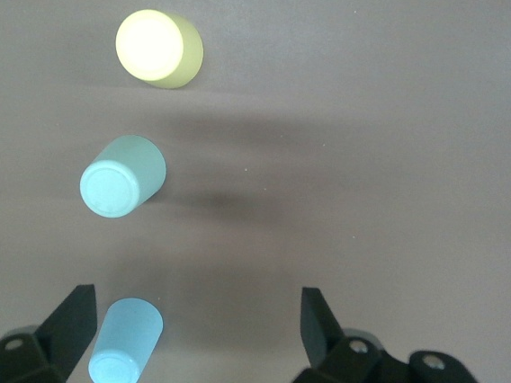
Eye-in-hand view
If the gripper moves to the left, does it get farther from the light blue cup at <126, 173>? (Y/N)
N
Image question: is the yellow cup at <157, 43> up or down from the light blue cup at <126, 173>?
up
Give the horizontal direction the yellow cup at <157, 43> has to move in to be centred in the image.
right
